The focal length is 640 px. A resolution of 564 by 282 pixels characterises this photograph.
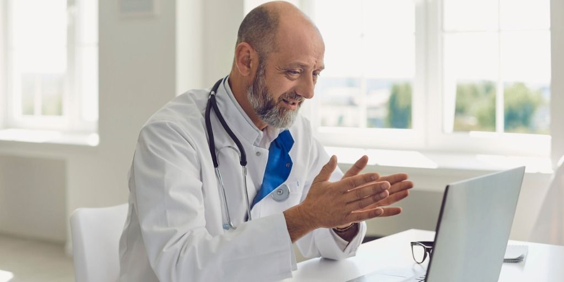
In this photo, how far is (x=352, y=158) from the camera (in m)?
3.11

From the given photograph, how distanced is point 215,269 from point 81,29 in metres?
3.37

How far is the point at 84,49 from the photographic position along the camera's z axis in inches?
167

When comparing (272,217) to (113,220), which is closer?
(272,217)

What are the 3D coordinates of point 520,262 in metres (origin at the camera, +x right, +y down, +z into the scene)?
(0.59, 0.30, 1.59)

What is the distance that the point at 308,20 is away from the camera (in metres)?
1.62

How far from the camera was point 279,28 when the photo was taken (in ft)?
5.21

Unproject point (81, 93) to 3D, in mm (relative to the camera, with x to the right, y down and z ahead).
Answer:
(-1332, -312, 4266)

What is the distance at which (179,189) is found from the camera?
1323 mm

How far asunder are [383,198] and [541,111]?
95.0 inches

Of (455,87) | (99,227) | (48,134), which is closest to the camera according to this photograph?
(99,227)

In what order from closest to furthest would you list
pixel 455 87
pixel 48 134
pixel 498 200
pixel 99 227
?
pixel 498 200
pixel 99 227
pixel 455 87
pixel 48 134

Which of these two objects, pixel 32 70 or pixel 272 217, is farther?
pixel 32 70

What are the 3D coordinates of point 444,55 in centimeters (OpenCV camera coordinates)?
(81, -42, 321)

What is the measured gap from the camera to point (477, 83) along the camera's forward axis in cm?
341

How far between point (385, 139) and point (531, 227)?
0.90m

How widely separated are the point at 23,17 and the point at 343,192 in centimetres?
399

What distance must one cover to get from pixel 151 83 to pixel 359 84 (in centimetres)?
111

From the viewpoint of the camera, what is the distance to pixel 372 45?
11.1 feet

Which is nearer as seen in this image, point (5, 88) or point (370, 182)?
point (370, 182)

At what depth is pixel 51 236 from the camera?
4.32m

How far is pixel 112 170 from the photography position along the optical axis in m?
3.66

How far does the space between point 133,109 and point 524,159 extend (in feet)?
6.64
